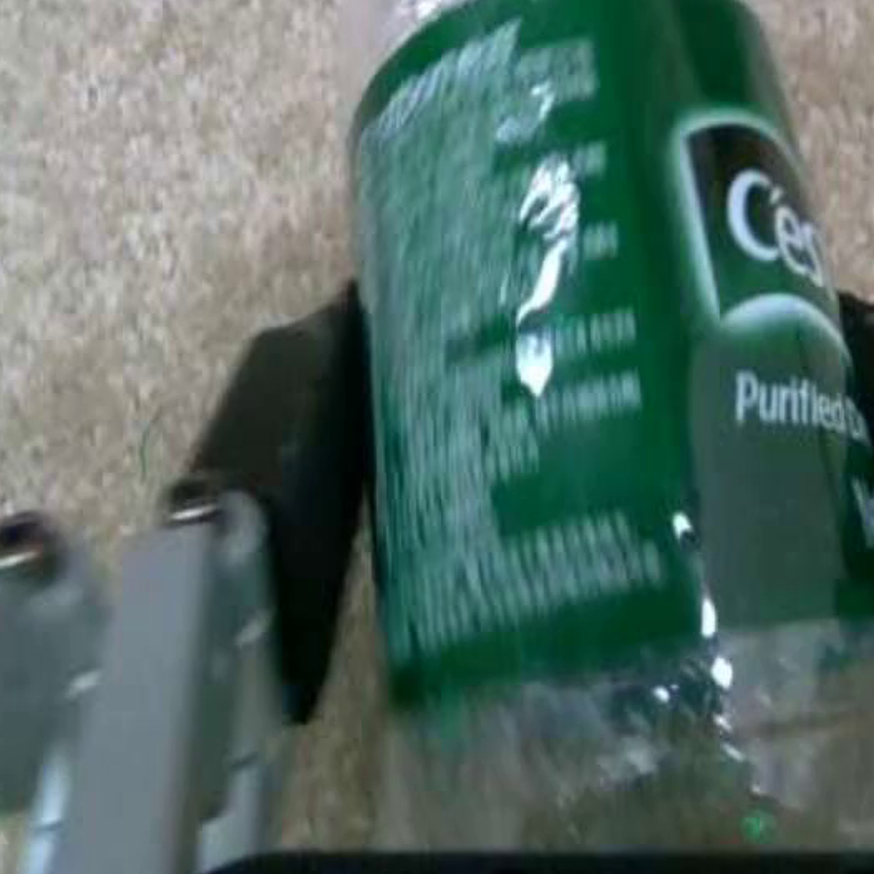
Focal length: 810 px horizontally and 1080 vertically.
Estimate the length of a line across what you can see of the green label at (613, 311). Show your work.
True size ≈ 5.8 cm
Edges: (370, 358), (827, 270)
Size in pixels = √((827 - 370)² + (358 - 270)²) = 465 px
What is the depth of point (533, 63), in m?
0.10
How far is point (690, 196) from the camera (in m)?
0.09
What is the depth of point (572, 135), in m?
0.09
